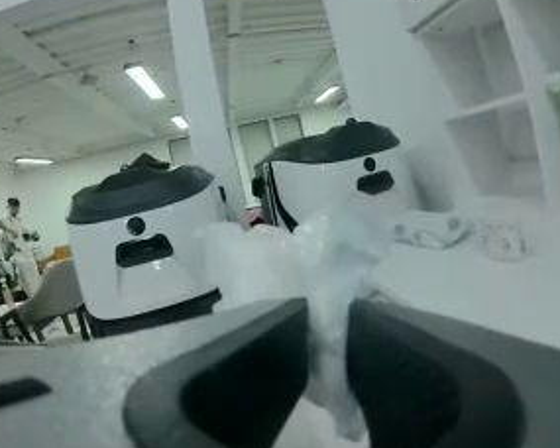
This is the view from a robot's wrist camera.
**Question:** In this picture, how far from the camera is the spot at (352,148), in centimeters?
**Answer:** 98.0

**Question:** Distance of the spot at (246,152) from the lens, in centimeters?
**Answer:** 401.3

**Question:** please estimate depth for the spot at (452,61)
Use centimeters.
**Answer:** 62.7

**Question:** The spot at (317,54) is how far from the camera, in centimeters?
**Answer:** 344.8

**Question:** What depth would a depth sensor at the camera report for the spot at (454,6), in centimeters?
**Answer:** 46.3

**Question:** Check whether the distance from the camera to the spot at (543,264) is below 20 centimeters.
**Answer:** No.

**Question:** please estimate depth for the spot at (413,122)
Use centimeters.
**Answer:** 110.0

